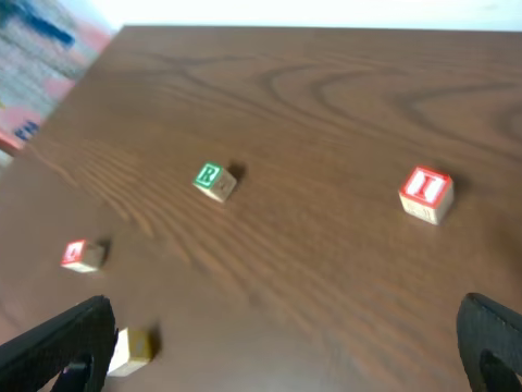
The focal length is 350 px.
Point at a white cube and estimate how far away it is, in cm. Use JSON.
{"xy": [84, 254], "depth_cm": 42.7}
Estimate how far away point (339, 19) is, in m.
0.46
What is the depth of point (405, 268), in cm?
28.2
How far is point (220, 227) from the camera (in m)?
0.39
